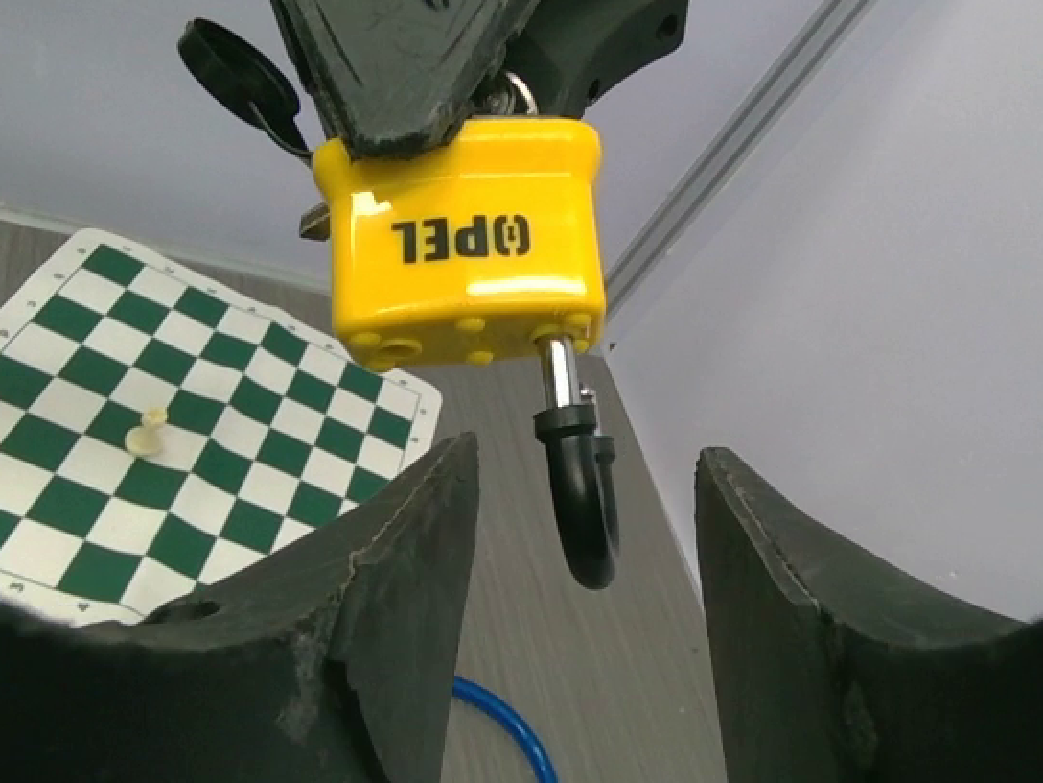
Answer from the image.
- Looking at the yellow padlock at (x=464, y=225), how wide is it, in cm? Leave out the unit.
= 4.3
